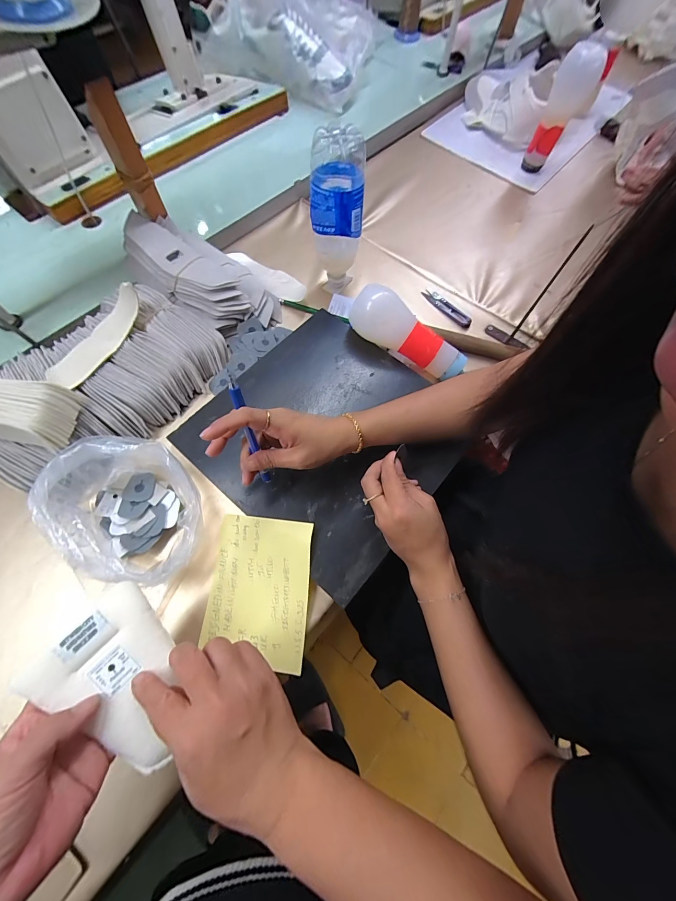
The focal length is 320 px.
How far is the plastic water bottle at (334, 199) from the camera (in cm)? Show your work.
Endpoints: (342, 126), (334, 293)
Actual span ~ 24.3 cm
Span in pixels = sqrt((342 - 334)**2 + (293 - 126)**2) = 167 px
Distance from the camera = focal length * actual span / span in pixels = 320 * 24.3 / 167 = 46.6 cm
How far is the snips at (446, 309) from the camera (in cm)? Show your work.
Endpoints: (423, 291), (470, 326)
Actual span ~ 9.8 cm
Span in pixels = sqrt((470 - 423)**2 + (326 - 291)**2) = 59 px
Distance from the camera = focal length * actual span / span in pixels = 320 * 9.8 / 59 = 53.2 cm
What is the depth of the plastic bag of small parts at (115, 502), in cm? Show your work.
Endpoints: (29, 508), (201, 508)
Actual span ~ 19.1 cm
Span in pixels = 201 - 29 = 172 px
Distance from the camera = focal length * actual span / span in pixels = 320 * 19.1 / 172 = 35.5 cm
